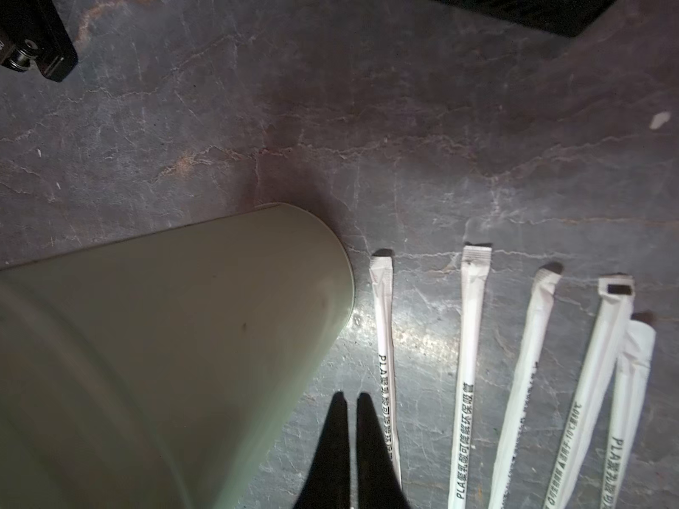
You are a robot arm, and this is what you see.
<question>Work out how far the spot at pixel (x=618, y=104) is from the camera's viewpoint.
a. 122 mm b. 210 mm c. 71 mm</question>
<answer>a</answer>
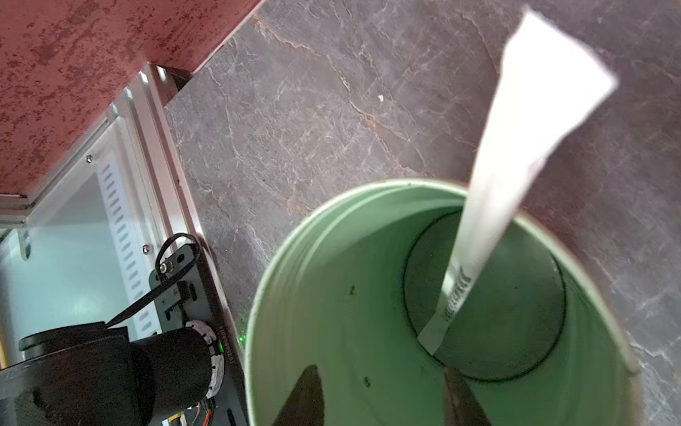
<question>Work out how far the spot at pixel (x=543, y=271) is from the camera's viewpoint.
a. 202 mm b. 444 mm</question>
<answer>a</answer>
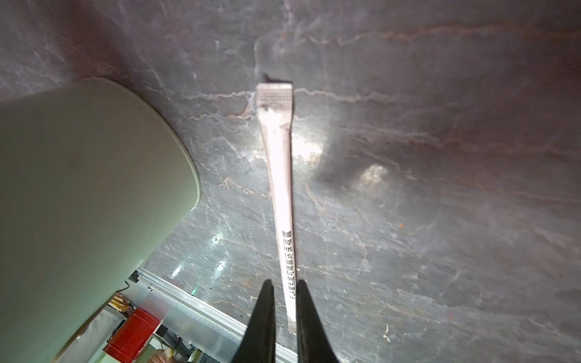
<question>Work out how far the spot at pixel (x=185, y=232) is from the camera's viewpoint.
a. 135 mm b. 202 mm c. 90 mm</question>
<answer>b</answer>
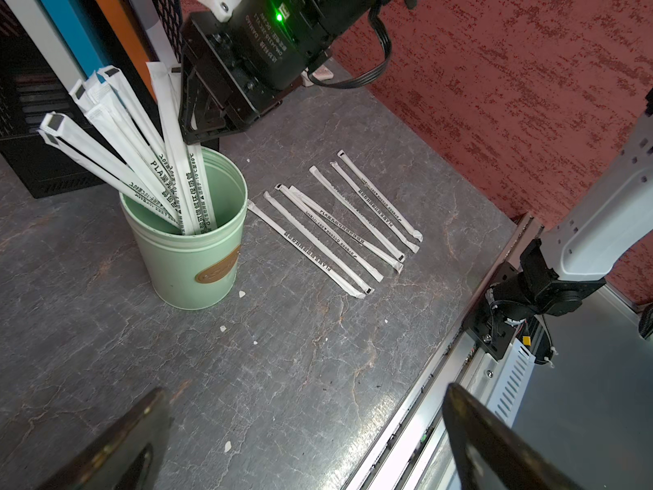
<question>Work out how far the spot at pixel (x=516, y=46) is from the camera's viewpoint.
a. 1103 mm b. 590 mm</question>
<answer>b</answer>
